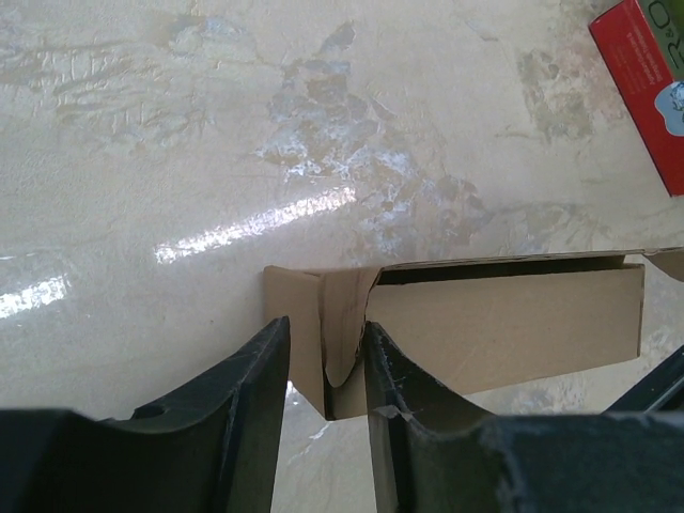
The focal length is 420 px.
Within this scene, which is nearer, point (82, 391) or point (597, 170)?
point (82, 391)

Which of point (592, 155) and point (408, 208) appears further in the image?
point (592, 155)

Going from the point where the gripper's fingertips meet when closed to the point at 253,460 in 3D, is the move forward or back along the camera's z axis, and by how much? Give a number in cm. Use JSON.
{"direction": "back", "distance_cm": 6.1}

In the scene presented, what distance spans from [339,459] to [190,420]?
0.20 m

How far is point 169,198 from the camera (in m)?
0.22

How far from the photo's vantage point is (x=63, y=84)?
20.6cm

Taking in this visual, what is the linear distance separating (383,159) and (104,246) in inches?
6.75

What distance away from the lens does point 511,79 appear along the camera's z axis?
333mm

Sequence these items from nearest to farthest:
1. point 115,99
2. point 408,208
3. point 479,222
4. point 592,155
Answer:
point 115,99
point 408,208
point 479,222
point 592,155

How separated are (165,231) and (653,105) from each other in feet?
1.39

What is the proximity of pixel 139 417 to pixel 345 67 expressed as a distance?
0.26 meters

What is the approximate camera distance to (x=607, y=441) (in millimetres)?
32

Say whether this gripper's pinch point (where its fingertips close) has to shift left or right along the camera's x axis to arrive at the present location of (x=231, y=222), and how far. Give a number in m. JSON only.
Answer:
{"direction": "left", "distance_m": 0.057}

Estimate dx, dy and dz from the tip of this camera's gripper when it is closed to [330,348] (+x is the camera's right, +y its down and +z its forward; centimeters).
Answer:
(0.2, 0.6, -0.4)

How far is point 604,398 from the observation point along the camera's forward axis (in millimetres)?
334

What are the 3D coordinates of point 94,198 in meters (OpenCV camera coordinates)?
(-0.127, -0.031, 0.206)

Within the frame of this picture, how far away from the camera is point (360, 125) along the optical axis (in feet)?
0.89

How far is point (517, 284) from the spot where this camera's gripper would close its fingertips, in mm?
85

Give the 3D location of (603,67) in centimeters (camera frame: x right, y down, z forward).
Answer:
(23.7, -17.9, 38.3)

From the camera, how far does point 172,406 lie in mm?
75

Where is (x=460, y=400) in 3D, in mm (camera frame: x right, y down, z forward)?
(21, 27, 80)

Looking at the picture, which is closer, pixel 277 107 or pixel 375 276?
pixel 375 276

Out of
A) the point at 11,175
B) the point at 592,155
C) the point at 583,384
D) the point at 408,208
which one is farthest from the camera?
the point at 592,155

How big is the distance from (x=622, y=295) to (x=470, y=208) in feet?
0.39

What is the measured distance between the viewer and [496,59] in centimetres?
32.9

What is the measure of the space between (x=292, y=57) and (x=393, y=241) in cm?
13.2

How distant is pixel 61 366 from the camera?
0.19 metres
